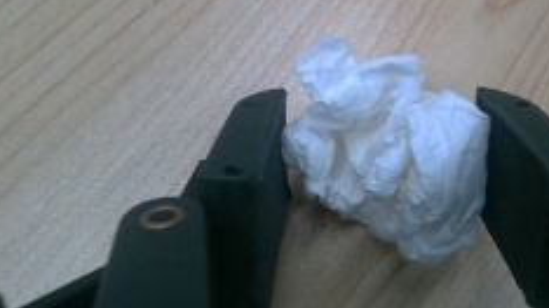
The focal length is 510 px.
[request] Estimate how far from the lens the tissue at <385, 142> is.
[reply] Maybe 0.086 m.
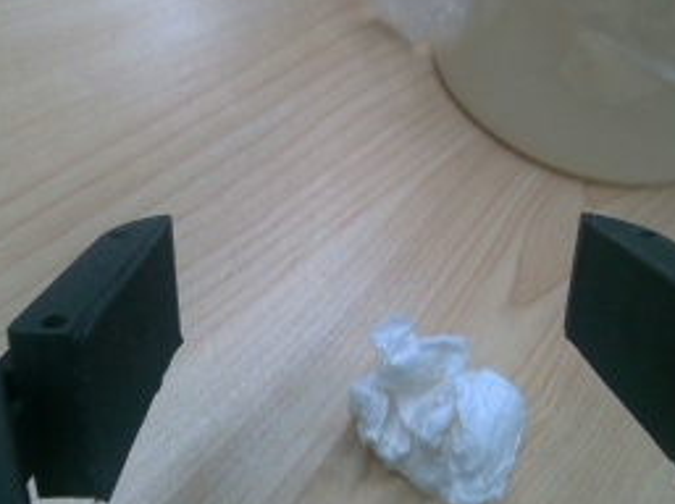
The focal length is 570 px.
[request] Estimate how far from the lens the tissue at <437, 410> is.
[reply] Maybe 0.123 m.
